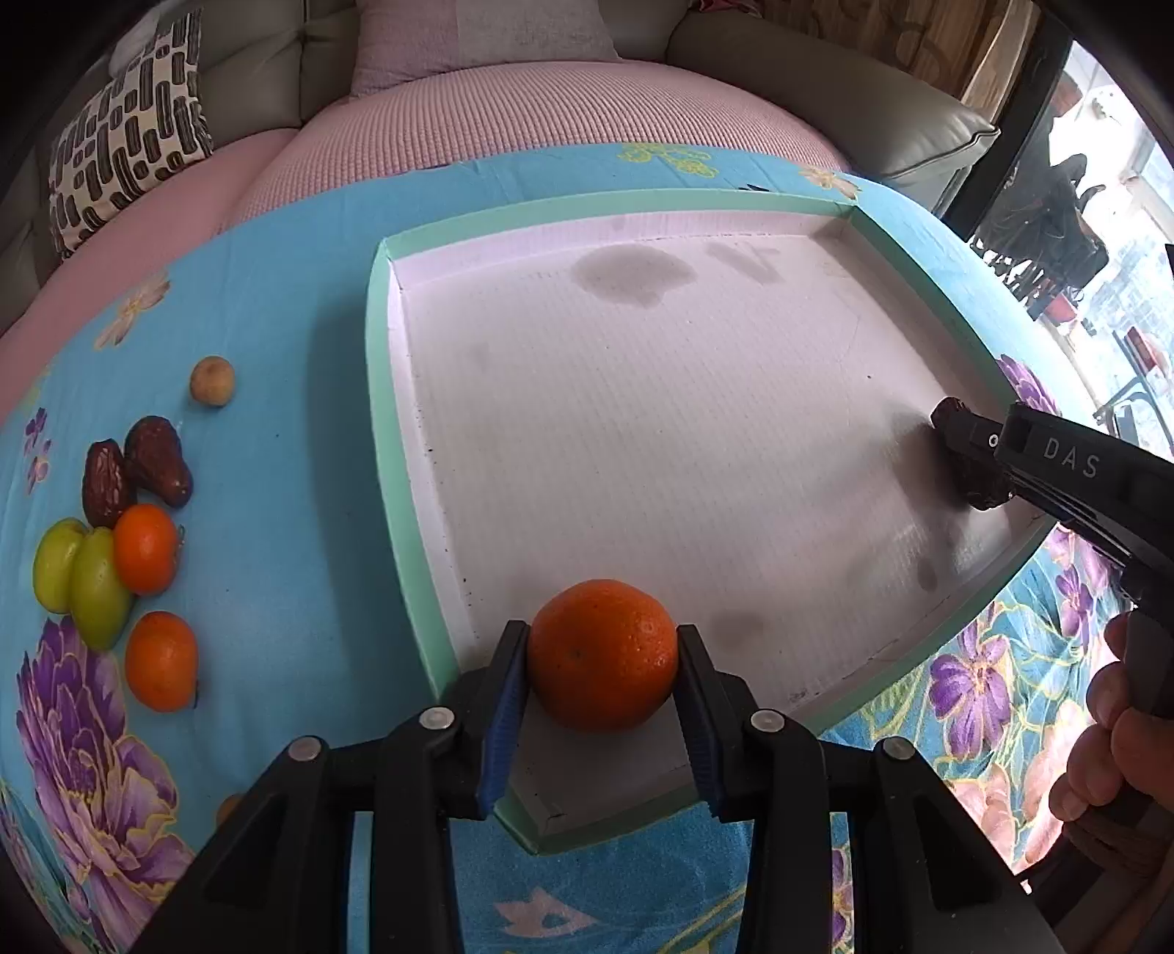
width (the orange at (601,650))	0.036 metres.
